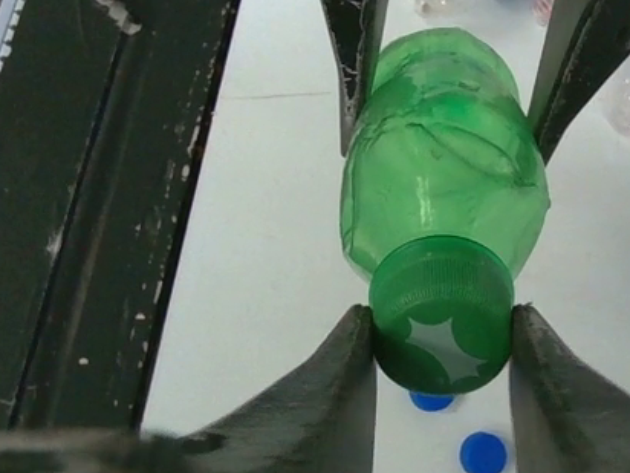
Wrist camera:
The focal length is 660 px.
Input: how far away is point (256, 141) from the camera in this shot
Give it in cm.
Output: 46.0cm
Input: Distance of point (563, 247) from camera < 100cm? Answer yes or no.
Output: yes
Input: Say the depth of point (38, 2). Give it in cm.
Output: 45.5cm
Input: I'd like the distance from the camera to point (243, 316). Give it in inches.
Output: 17.1in
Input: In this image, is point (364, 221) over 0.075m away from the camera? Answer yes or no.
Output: yes
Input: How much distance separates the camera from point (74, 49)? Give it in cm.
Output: 45.1cm
